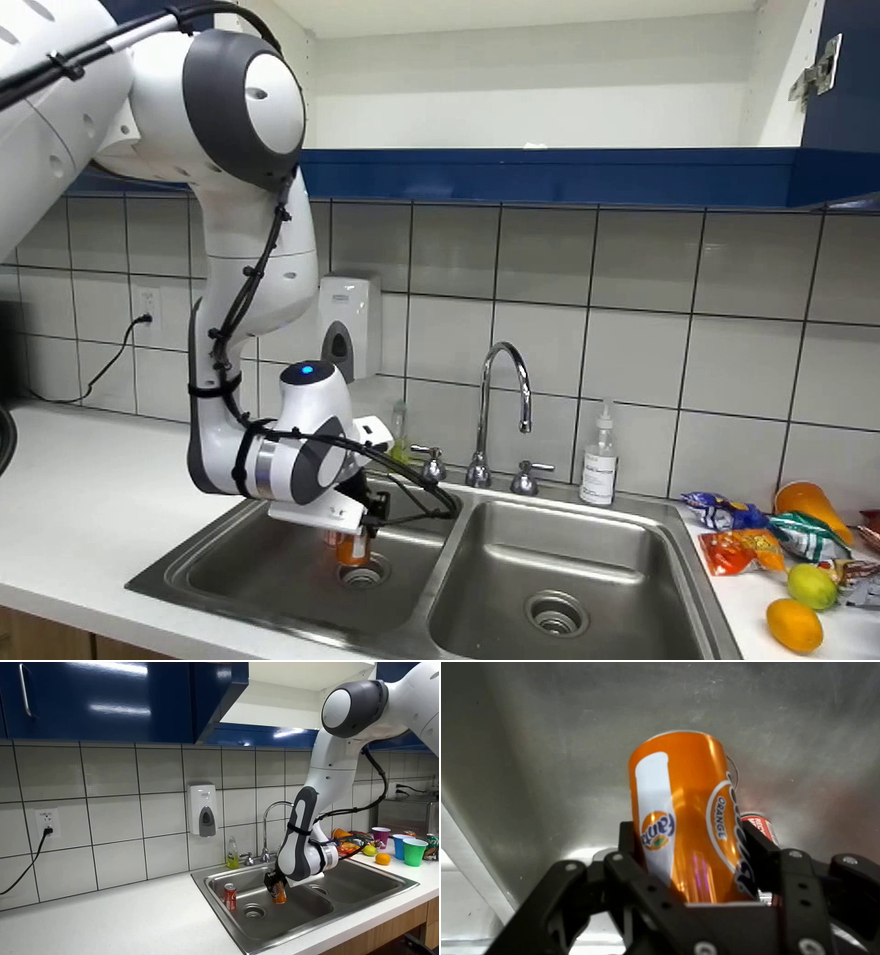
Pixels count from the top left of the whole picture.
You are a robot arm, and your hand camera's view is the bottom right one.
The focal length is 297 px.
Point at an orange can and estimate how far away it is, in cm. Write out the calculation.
Pixel: (684, 784)
Opposite edges: (636, 833), (738, 810)
Size in the image = √((738 − 636)² + (833 − 810)²) = 105 px
Physical size ≈ 5.2 cm
Depth = focal length × physical size ÷ size in the image = 297 × 5.2 ÷ 105 = 14.7 cm
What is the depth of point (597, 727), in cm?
28.2
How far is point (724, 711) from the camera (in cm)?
27.1
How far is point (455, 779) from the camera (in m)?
0.19
